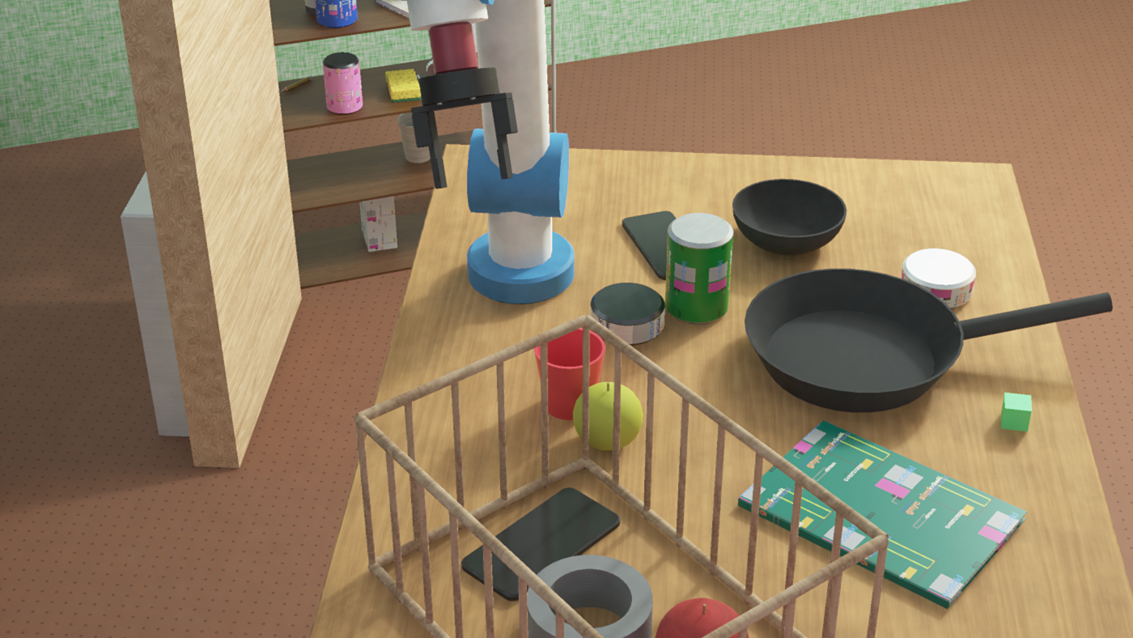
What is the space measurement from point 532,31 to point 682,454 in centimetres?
49.6

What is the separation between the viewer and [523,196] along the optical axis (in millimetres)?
1931

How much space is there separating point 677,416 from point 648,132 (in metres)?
2.499

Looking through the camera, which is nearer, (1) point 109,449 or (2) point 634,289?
(2) point 634,289

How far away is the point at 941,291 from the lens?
197.3cm

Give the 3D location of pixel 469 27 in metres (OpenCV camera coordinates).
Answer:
(-0.092, -0.277, 1.619)

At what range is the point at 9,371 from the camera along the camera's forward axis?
3.436 metres

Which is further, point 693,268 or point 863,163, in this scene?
point 863,163

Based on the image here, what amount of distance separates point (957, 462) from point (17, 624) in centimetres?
174.9

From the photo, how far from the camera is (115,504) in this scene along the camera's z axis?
3.100 m

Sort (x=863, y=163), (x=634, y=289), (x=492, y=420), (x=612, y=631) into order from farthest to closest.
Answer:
(x=863, y=163)
(x=634, y=289)
(x=492, y=420)
(x=612, y=631)

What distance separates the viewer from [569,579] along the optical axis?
156.2 centimetres

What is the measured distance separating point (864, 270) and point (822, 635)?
59.2 centimetres

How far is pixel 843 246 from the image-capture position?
210.5 cm

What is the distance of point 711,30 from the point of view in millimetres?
4677

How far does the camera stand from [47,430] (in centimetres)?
327.8

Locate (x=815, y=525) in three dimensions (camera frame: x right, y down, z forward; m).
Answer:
(0.243, 0.201, 1.667)
